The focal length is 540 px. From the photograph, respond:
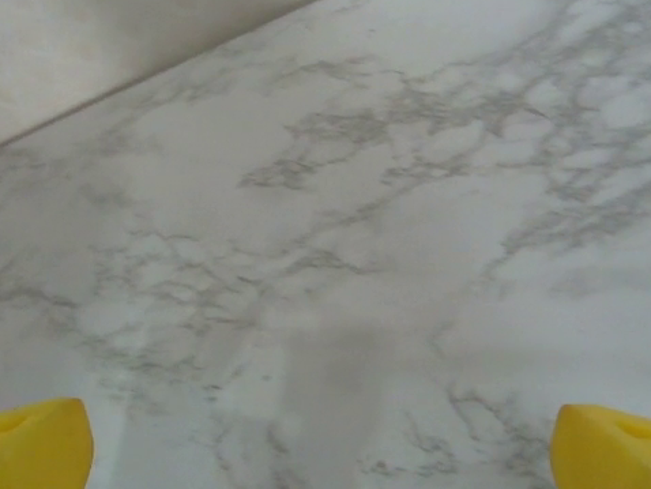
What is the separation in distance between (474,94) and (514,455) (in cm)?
20.4

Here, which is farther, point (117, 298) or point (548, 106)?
point (117, 298)

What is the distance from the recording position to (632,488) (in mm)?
73

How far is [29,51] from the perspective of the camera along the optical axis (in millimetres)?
504

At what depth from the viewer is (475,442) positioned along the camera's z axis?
0.797ft

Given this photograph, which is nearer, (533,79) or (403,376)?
(403,376)

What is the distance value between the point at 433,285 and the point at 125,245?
25.9 cm

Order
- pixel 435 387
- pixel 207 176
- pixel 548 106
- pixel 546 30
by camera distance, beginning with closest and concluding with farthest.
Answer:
pixel 435 387 → pixel 548 106 → pixel 546 30 → pixel 207 176

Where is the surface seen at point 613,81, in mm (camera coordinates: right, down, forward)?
(155, -88, 284)

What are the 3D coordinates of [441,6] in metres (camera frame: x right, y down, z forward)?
(0.082, -0.168, 0.371)

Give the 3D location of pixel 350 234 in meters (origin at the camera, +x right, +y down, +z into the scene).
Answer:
(0.015, -0.006, 0.325)

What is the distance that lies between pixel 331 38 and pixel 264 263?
19.0 cm

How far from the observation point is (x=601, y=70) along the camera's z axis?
29.1cm

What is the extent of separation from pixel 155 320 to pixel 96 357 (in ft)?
0.188

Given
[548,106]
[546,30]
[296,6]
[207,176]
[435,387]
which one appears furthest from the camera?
[296,6]

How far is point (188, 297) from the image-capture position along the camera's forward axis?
36.8cm

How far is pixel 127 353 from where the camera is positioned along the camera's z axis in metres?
0.374

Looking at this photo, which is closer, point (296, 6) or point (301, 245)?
point (301, 245)

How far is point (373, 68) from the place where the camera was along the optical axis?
376 millimetres

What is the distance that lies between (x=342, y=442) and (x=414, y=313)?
7.4 cm

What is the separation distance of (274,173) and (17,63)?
0.328m

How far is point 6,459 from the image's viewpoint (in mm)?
72

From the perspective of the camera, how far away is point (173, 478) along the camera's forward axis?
311 millimetres
